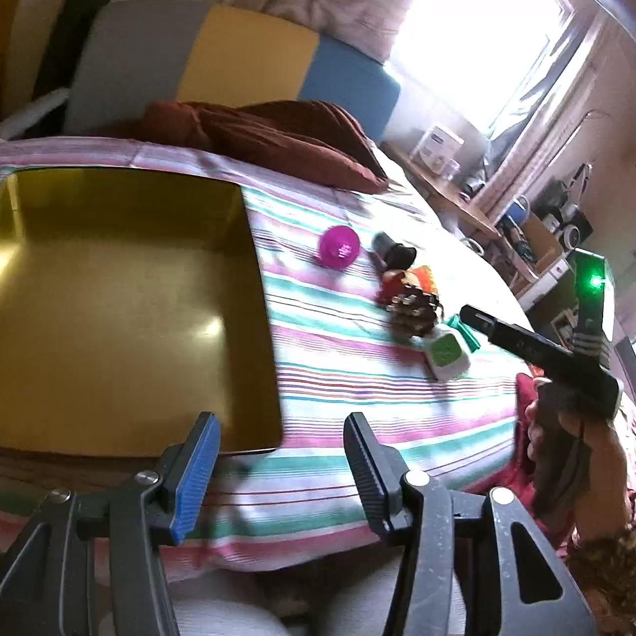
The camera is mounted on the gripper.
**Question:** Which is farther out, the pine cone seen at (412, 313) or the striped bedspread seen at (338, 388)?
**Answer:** The pine cone.

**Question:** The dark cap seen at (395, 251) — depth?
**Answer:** Around 15.8in.

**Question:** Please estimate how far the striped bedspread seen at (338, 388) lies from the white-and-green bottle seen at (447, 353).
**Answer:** Around 6.0in.

